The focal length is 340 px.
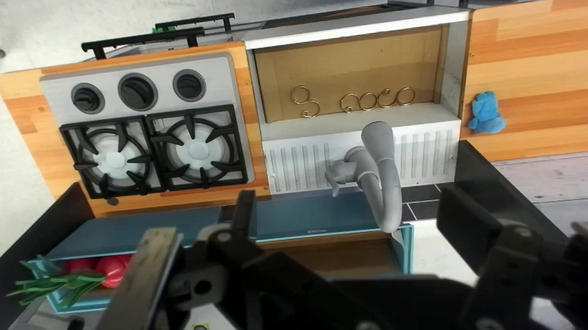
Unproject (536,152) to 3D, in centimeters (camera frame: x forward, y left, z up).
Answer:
(55.6, -40.0, 2.2)

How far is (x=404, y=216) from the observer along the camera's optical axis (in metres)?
0.510

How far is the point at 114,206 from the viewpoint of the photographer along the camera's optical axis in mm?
635

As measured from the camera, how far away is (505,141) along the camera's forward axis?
550 millimetres

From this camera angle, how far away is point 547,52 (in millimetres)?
496

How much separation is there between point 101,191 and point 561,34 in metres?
0.779

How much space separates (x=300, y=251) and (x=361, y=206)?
0.430 ft

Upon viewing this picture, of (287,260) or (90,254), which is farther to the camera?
(90,254)

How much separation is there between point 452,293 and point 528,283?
0.018m

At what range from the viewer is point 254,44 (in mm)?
546

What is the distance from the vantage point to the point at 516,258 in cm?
9.4

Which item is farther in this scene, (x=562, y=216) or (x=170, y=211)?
(x=170, y=211)

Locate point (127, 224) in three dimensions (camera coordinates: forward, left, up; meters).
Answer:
(0.581, 0.288, -0.101)

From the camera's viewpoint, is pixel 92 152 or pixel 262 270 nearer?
pixel 262 270

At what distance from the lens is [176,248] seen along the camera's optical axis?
0.348 feet

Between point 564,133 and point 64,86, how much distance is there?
2.662 feet

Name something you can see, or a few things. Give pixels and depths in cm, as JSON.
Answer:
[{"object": "white ribbed ledge", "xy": [427, 158], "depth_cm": 55.7}, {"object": "grey faucet", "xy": [391, 185], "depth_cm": 33.0}, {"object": "blue toy", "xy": [486, 112], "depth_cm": 51.1}, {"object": "stove", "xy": [151, 119], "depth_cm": 55.7}, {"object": "wooden counter", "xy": [542, 99], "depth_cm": 52.3}]

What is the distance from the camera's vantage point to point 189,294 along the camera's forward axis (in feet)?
0.364
